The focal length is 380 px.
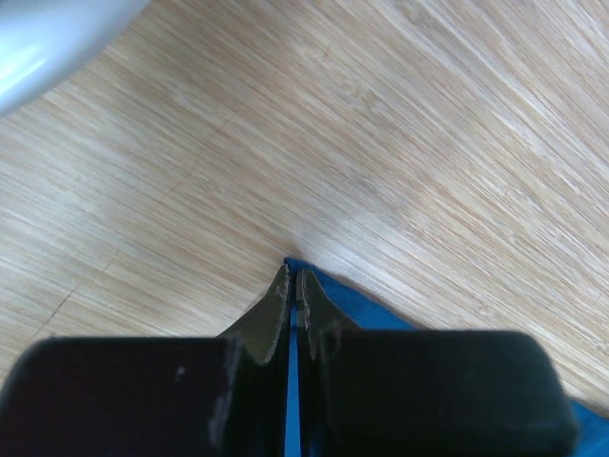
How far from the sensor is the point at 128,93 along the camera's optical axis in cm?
12.3

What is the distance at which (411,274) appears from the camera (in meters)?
0.163

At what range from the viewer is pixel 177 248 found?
142 millimetres

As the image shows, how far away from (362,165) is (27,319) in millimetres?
140

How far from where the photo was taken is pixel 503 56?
14.1cm

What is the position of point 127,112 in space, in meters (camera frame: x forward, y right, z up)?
(0.125, -0.059, 0.039)

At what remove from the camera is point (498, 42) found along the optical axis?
13.9 cm

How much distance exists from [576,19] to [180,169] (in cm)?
15.9

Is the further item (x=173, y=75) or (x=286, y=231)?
(x=286, y=231)

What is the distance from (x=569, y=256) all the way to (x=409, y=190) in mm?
91

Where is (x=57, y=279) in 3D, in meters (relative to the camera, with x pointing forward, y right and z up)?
(0.137, -0.091, -0.019)

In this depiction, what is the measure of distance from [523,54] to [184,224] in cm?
14.4

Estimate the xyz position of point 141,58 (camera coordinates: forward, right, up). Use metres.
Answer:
(0.121, -0.053, 0.055)

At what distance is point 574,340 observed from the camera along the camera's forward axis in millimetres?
192

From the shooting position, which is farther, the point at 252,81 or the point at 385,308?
the point at 385,308

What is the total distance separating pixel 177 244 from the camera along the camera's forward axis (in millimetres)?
141

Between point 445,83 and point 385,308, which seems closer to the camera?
point 445,83

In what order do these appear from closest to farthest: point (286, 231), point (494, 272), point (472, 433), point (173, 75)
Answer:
point (472, 433), point (173, 75), point (286, 231), point (494, 272)

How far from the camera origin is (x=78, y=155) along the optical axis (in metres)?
0.126

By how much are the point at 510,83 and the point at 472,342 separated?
0.144 meters

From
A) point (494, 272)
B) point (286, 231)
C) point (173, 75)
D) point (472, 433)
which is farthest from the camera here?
point (494, 272)

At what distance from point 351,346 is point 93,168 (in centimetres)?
12.6

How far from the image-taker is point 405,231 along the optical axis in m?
0.156
